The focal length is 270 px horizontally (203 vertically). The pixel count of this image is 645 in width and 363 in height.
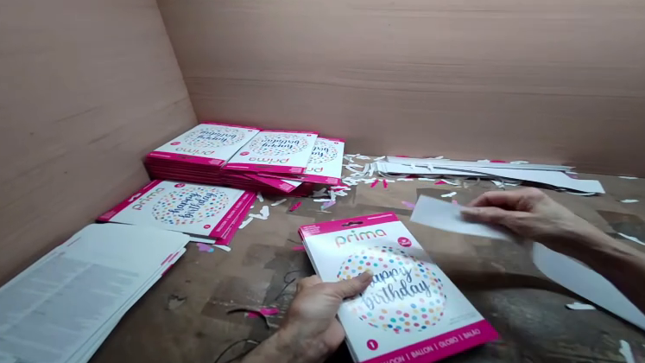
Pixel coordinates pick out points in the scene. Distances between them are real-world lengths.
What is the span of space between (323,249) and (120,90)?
409 mm

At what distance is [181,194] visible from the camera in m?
0.46

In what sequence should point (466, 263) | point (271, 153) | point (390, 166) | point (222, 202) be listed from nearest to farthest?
1. point (466, 263)
2. point (222, 202)
3. point (271, 153)
4. point (390, 166)

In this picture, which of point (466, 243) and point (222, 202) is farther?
point (222, 202)

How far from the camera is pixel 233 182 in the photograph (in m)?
0.48

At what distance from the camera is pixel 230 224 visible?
40.6 cm

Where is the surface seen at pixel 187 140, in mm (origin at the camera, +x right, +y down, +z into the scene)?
(-259, -105, 511)

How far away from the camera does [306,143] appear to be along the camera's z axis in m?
0.54

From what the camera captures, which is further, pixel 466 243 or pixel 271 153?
pixel 271 153

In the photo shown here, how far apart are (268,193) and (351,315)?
0.955ft

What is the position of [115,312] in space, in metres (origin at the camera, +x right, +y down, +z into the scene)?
(-0.210, 0.175, 0.271)

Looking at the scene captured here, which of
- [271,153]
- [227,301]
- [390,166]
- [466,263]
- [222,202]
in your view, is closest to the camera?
[227,301]

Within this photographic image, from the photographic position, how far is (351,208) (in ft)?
1.51

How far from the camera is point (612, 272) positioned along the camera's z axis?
24.0 cm

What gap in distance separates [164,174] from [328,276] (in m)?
0.38

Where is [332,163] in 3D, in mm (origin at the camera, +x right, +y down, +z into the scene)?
(16, -46, 505)

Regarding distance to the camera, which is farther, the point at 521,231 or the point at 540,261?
the point at 540,261

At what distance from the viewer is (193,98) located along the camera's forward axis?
0.59 meters

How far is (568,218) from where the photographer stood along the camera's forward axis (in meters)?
0.25

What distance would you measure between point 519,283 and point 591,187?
350 millimetres

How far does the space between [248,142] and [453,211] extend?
396mm

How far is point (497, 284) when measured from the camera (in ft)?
1.14

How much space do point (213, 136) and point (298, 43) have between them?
0.893 feet
